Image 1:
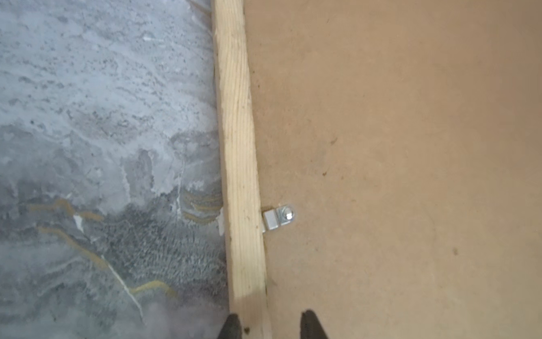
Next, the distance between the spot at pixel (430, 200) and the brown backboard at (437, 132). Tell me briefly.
3.9 cm or so.

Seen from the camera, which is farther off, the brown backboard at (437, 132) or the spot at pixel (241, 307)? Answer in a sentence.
That's the brown backboard at (437, 132).

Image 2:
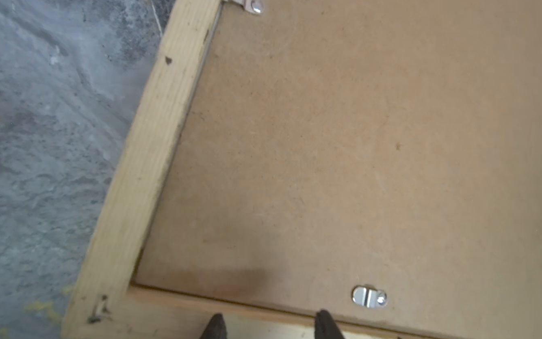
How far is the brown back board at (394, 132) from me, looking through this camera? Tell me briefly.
Roughly 14.6 cm.

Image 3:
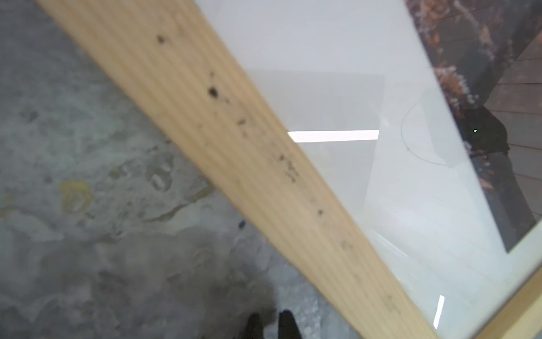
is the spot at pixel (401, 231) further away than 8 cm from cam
yes

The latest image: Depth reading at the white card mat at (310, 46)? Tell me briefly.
About 7.5 cm.

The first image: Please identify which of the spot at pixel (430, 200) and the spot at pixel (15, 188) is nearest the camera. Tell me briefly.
Should be the spot at pixel (15, 188).

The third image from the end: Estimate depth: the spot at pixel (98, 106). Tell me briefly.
12.8 cm or so.

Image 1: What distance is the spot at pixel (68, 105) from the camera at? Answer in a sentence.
The camera is 12.5 cm from the spot at pixel (68, 105).

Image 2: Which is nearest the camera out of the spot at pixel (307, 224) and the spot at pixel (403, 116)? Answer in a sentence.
The spot at pixel (307, 224) is nearer the lens.

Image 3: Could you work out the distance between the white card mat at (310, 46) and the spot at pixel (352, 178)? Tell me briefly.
About 4.1 cm apart.

